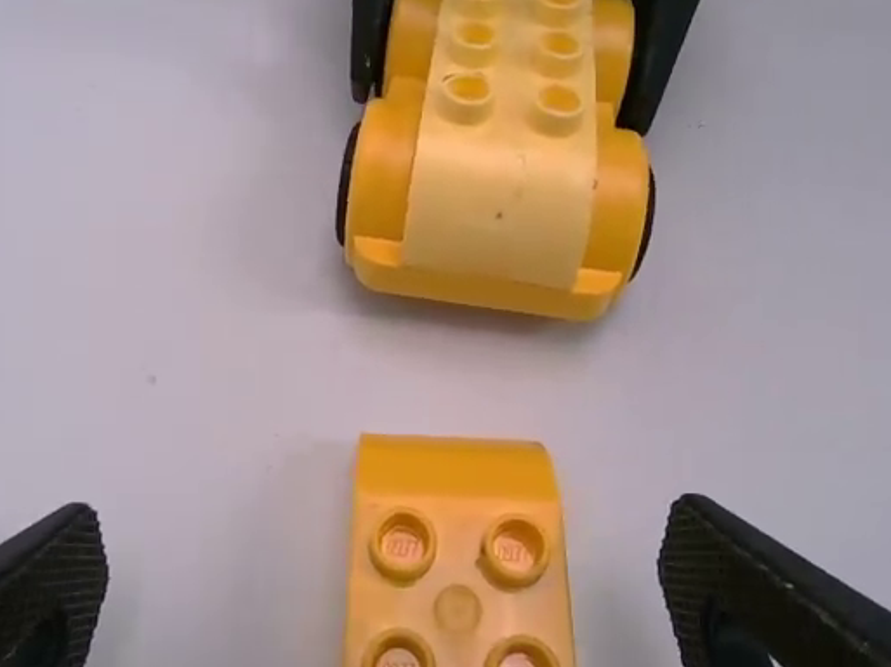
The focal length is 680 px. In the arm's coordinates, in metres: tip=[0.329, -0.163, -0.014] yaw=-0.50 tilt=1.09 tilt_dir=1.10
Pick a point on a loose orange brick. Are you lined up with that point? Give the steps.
Loose orange brick: at (459, 565)
Where the gripper would land, going straight down: (385, 541)
Offset right in the picture ≈ 0.010 m
Offset up in the picture ≈ -0.002 m
Picture right, in the arm's axes = (cos(yaw), sin(yaw)) = (cos(-0.50), sin(-0.50)) = (0.878, -0.479)
Picture up, in the arm's axes = (-sin(yaw), cos(yaw)) = (0.479, 0.878)
Move = offset right × picture right + offset up × picture up = 0.010 × (0.878, -0.479) + (-0.002) × (0.479, 0.878) = (0.008, -0.007) m
Target = tip + move = (0.329, -0.163) + (0.008, -0.007) = (0.337, -0.170) m
Distance to move = √(0.008² + (-0.007)²) = 0.011 m
Lined up (within 0.02 m)? 0.011 < 0.02, so yes
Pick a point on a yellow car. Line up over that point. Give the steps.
Yellow car: at (501, 198)
Where the gripper would land, going straight down: (385, 541)
Offset right in the picture ≈ 0.021 m
Offset up in the picture ≈ 0.057 m
Picture right, in the arm's axes = (cos(yaw), sin(yaw)) = (cos(-0.50), sin(-0.50)) = (0.878, -0.479)
Picture up, in the arm's axes = (-sin(yaw), cos(yaw)) = (0.479, 0.878)
Move = offset right × picture right + offset up × picture up = 0.021 × (0.878, -0.479) + 0.057 × (0.479, 0.878) = (0.046, 0.040) m
Target = tip + move = (0.329, -0.163) + (0.046, 0.040) = (0.375, -0.123) m
Distance to move = √(0.046² + 0.040²) = 0.061 m
Lined up to begin with (within 0.02 m)? 0.061 ≥ 0.02, so no
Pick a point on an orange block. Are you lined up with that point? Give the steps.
Orange block: at (459, 610)
Where the gripper would land, going straight down: (385, 541)
Offset right in the picture ≈ 0.009 m
Offset up in the picture ≈ -0.009 m
Picture right, in the arm's axes = (cos(yaw), sin(yaw)) = (cos(-0.50), sin(-0.50)) = (0.878, -0.479)
Picture up, in the arm's axes = (-sin(yaw), cos(yaw)) = (0.479, 0.878)
Move = offset right × picture right + offset up × picture up = 0.009 × (0.878, -0.479) + (-0.009) × (0.479, 0.878) = (0.004, -0.012) m
Target = tip + move = (0.329, -0.163) + (0.004, -0.012) = (0.333, -0.175) m
Distance to move = √(0.004² + (-0.012)²) = 0.013 m
Lined up (within 0.02 m)? 0.013 < 0.02, so yes
